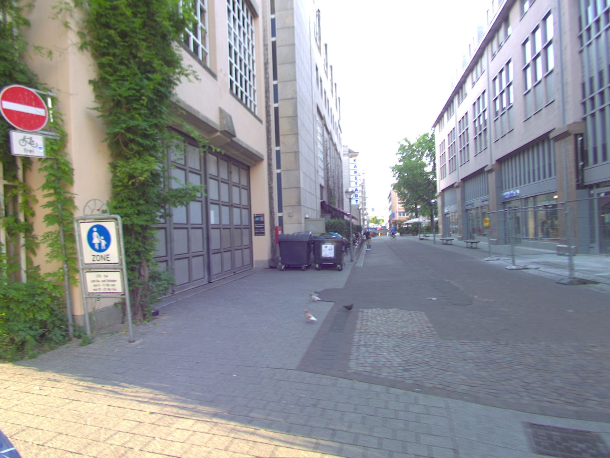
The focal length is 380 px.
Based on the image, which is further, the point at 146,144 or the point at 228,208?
the point at 228,208

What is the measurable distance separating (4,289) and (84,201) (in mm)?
1537

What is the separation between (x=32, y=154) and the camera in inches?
192

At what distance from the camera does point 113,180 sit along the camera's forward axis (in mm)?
6183

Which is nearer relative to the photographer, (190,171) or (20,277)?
(20,277)

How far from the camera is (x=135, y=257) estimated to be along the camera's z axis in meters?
6.37

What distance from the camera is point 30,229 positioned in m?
5.65

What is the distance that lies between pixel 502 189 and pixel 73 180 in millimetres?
27449

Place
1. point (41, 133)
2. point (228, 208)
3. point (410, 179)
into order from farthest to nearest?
point (410, 179) > point (228, 208) > point (41, 133)

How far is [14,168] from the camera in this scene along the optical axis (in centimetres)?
542

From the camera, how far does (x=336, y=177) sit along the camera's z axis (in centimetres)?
3705

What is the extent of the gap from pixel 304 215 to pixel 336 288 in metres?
7.67

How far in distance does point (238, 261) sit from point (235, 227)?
1237 mm

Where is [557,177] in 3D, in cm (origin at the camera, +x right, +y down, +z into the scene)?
(1194, -238, 1894)

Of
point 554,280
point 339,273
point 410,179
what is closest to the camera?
point 554,280

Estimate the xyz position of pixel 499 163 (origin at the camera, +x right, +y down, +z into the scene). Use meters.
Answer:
(13.23, -4.37, 26.98)

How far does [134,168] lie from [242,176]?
932 cm

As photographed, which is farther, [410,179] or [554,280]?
[410,179]

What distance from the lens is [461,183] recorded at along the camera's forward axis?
122 ft

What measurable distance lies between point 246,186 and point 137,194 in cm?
949

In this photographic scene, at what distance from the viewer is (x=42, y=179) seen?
552 cm

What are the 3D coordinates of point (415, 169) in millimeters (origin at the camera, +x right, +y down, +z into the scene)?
(17557, -9230, 62321)

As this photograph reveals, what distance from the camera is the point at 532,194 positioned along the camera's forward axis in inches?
865
